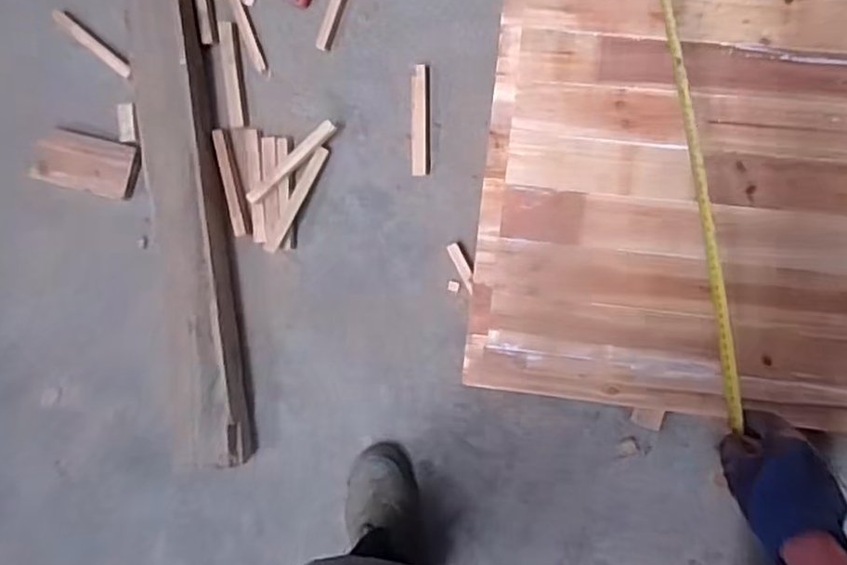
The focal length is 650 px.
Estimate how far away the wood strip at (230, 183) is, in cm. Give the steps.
Endpoints: (218, 128), (244, 237)
Actual size ≈ 17.6 cm
Size in pixels = sqrt((244 - 218)^2 + (237 - 128)^2) = 112 px
Depth = focal length * actual size / size in pixels = 650 * 17.6 / 112 = 102.1 cm
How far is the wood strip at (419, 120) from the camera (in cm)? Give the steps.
Endpoints: (420, 64), (420, 177)
Actual size ≈ 17.7 cm
Size in pixels = 177 - 64 = 113 px
Depth = focal length * actual size / size in pixels = 650 * 17.7 / 113 = 101.8 cm
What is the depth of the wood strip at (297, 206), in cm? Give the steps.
Endpoints: (322, 146), (272, 252)
Actual size ≈ 18.3 cm
Size in pixels = sqrt((322 - 272)^2 + (252 - 146)^2) = 117 px
Depth = focal length * actual size / size in pixels = 650 * 18.3 / 117 = 101.7 cm
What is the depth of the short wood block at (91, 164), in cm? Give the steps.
Endpoints: (34, 151), (138, 175)
Actual size ≈ 17.2 cm
Size in pixels = sqrt((138 - 34)^2 + (175 - 151)^2) = 107 px
Depth = focal length * actual size / size in pixels = 650 * 17.2 / 107 = 104.5 cm
